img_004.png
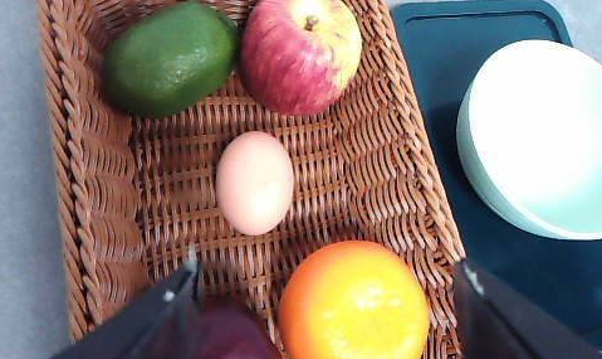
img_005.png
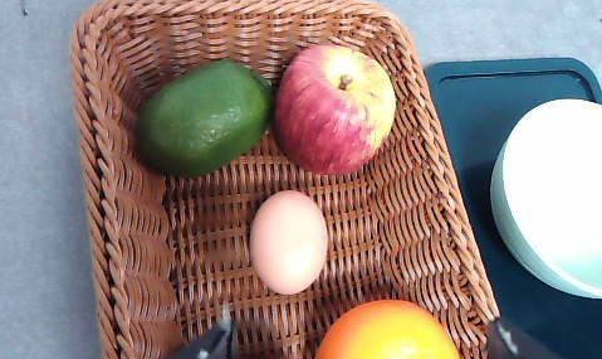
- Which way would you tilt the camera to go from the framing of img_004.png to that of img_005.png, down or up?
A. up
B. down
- A
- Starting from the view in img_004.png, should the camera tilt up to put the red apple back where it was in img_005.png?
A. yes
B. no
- A
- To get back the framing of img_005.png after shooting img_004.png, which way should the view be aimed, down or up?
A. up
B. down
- A
